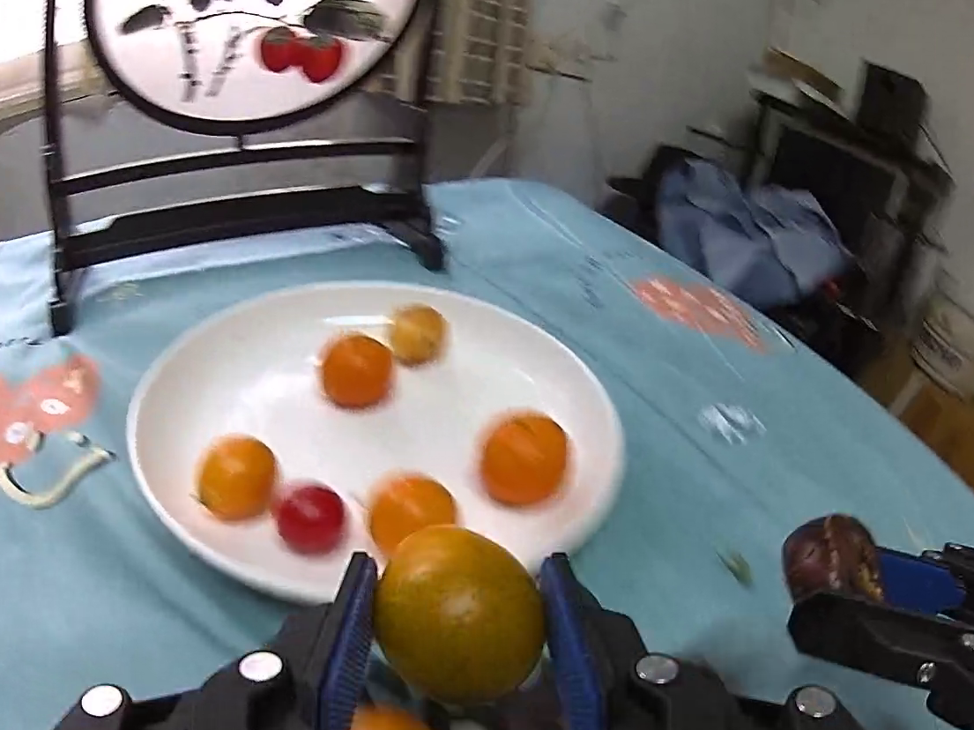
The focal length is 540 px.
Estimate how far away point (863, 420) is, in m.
0.38
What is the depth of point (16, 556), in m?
0.19
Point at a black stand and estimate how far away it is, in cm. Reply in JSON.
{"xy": [395, 207], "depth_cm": 50.9}
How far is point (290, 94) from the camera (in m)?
0.39
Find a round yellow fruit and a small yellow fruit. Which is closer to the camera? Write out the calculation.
Round yellow fruit: pixel (458, 614), depth ≈ 10.9 cm
Small yellow fruit: pixel (414, 331), depth ≈ 33.3 cm
Comparison: 10.9 < 33.3
Answer: round yellow fruit
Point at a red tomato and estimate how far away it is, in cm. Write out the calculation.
Pixel: (312, 518)
Endpoints: (310, 484), (310, 554)
Size in the image = 554 - 484 = 70 px
True size ≈ 2.9 cm
Distance from the camera = focal length * true size / size in the image = 540 * 2.9 / 70 = 22.4 cm
